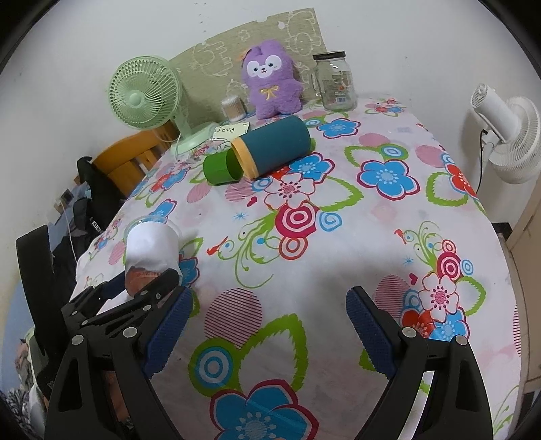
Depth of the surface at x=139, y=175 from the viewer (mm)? About 820 millimeters.
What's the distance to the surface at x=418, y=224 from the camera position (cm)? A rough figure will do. About 17 centimeters.
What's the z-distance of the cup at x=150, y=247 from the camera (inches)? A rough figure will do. Roughly 7 inches.
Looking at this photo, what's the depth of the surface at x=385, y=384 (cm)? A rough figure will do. Around 10 centimeters.
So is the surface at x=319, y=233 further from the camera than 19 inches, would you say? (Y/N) N
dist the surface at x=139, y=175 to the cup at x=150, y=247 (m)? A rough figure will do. approx 0.85 meters
